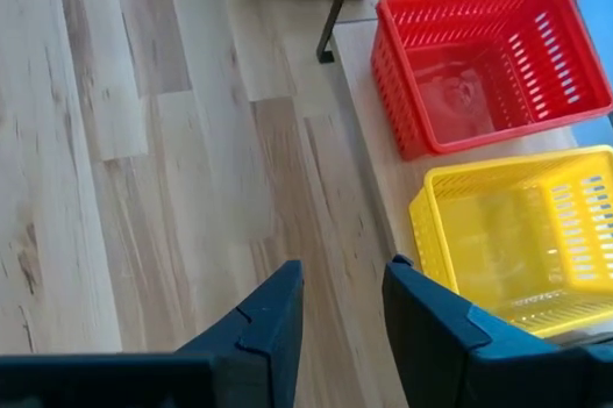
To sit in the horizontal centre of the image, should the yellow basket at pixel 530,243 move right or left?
left
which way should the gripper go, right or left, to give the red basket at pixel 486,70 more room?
left
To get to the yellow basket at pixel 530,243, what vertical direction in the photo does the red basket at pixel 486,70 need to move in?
down
